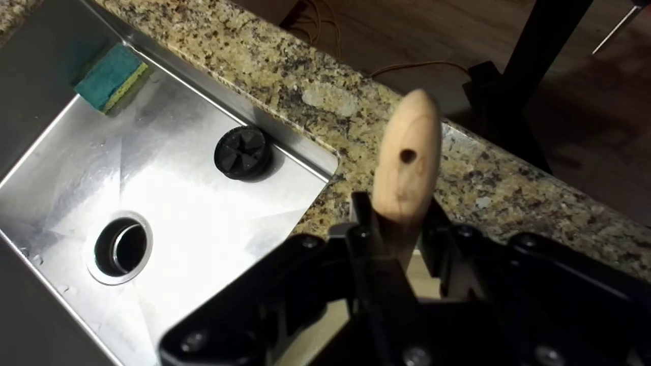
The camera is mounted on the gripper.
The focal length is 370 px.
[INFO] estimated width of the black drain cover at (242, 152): 8.7 cm
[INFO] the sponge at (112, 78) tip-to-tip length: 11.0 cm
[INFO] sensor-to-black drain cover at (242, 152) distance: 54.5 cm
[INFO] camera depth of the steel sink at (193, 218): 56.4 cm
